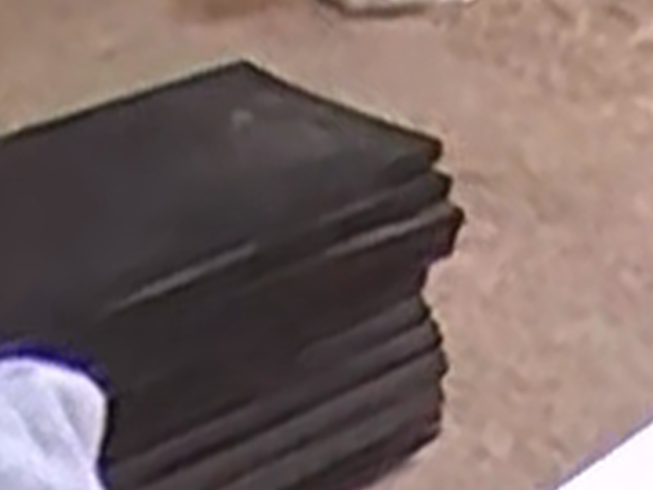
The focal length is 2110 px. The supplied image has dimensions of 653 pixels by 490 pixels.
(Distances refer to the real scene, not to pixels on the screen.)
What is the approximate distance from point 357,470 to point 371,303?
0.084 m

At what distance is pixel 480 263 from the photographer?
1135mm

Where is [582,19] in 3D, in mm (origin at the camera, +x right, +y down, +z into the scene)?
(176, -156, 1456)

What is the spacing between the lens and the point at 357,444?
92.3cm

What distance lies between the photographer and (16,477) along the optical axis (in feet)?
0.934

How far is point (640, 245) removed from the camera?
1.164 meters

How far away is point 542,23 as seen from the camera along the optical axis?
1462 mm

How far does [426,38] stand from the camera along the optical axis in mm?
1388

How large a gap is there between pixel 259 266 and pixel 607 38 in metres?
0.627

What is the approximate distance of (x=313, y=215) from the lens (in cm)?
85.4

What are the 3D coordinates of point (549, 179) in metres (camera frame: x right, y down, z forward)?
(0.127, -0.038, 1.204)

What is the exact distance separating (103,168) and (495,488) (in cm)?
22.4

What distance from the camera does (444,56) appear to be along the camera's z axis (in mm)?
1378

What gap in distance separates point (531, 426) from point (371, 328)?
0.118m

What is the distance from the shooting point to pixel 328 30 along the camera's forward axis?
1.410 metres

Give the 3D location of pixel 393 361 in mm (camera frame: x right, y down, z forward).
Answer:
(29, 50, 917)
